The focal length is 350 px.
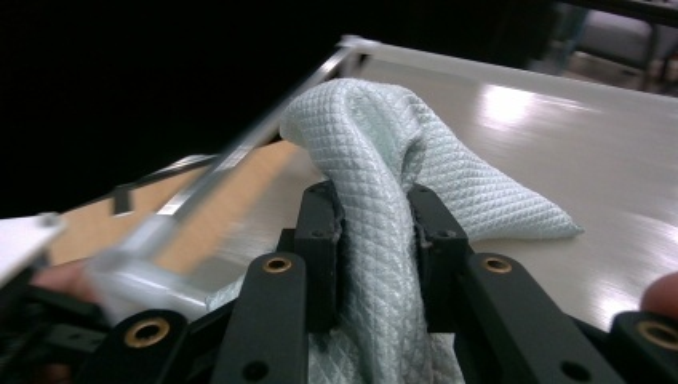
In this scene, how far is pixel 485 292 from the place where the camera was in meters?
0.062

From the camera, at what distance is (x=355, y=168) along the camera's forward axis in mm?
92

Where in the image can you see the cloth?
[384, 152]

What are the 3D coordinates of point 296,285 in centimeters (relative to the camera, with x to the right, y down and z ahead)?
(-0.8, 1.7, 6.5)

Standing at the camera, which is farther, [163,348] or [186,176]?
[186,176]

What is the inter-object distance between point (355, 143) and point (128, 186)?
0.416 m

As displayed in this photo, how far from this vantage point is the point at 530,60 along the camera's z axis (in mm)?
1382

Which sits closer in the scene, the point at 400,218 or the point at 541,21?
the point at 400,218

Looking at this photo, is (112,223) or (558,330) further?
(112,223)

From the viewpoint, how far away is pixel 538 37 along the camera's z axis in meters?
1.334

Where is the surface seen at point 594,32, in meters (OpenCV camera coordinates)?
(1.984, -1.232, 2.675)

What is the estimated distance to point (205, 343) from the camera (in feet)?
0.204

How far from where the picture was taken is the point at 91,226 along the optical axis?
36.8 centimetres

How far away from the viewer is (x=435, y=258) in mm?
75

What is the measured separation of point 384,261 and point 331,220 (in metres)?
0.016

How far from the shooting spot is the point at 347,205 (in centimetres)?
9.0

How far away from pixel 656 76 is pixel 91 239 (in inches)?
161.75
